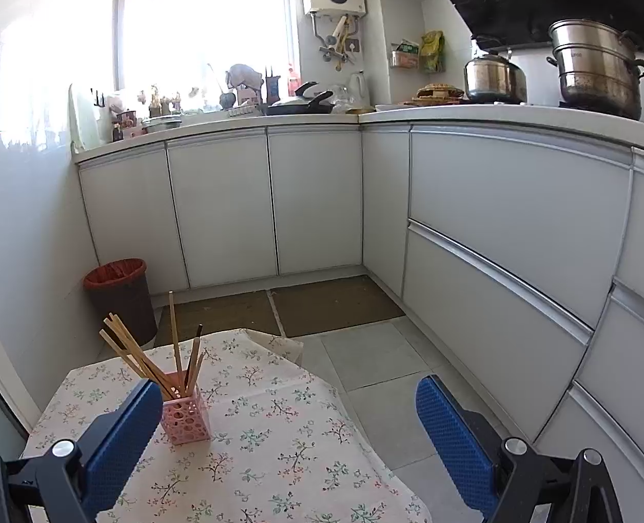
Depth estimate for the floral tablecloth @ [274, 493], please.
~13.7 inches

Is the separation between the pink perforated holder @ [187, 419] and the camera under 10 inches? Answer yes or no.
no

Which is farther away in this picture, the spot at [355, 137] or the spot at [410, 109]?
the spot at [355, 137]

